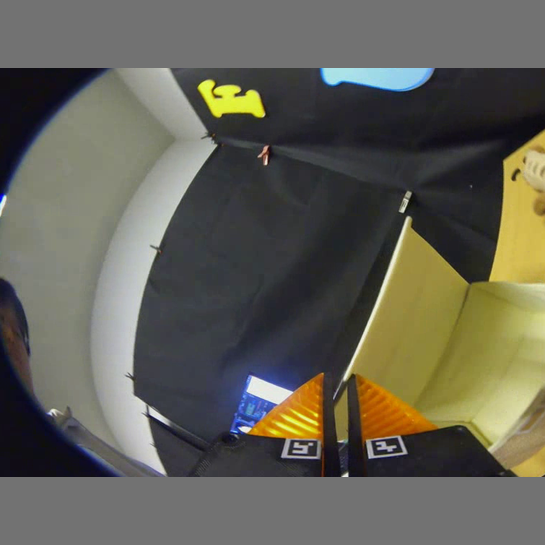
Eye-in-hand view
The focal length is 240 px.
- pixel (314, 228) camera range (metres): 0.972
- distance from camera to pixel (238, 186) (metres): 1.210
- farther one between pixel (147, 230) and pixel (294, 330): pixel (147, 230)
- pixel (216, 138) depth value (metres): 1.353
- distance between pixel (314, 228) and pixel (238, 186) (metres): 0.546
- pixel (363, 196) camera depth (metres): 0.916
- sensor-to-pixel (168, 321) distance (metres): 1.178
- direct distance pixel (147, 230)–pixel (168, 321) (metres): 0.963
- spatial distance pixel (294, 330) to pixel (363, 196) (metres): 0.705
